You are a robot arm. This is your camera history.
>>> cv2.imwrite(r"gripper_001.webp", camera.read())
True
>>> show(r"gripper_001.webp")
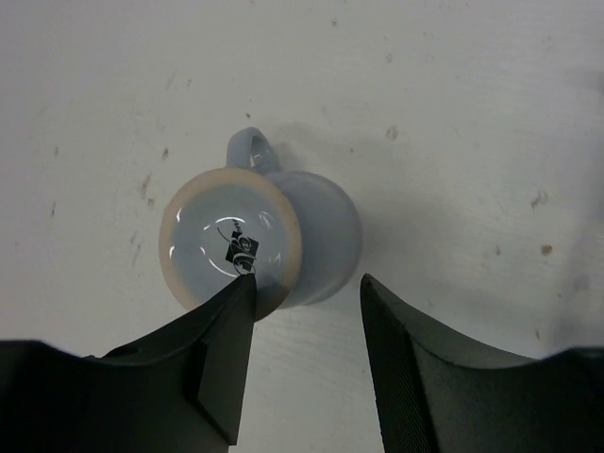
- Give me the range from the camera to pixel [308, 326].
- 24.2 cm
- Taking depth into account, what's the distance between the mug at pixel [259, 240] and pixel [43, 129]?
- 27.0 cm
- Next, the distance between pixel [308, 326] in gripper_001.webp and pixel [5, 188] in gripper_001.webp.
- 29.0 cm
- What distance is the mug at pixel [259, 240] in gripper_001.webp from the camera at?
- 14.9 cm
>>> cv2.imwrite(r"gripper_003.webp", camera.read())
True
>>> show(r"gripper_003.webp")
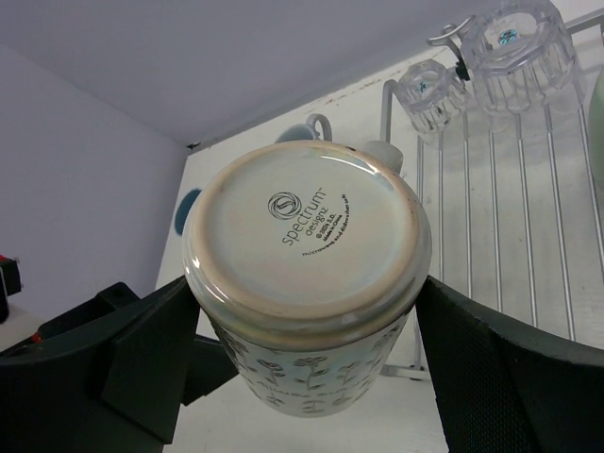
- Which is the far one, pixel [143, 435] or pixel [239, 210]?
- pixel [239, 210]
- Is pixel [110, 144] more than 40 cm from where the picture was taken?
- yes
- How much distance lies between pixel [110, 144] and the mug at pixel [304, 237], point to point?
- 79.8 cm
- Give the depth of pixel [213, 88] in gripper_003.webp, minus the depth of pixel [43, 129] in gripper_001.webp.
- 38.5 cm
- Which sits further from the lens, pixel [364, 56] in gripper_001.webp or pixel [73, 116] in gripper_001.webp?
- pixel [73, 116] in gripper_001.webp
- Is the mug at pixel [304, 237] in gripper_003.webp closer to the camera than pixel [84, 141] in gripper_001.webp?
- yes
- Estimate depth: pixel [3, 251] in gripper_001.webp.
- 32.0 cm
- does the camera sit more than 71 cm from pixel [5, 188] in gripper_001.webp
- no
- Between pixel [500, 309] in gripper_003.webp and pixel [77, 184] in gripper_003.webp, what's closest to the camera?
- pixel [500, 309] in gripper_003.webp
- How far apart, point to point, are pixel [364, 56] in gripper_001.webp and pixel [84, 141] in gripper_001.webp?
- 22.6 cm
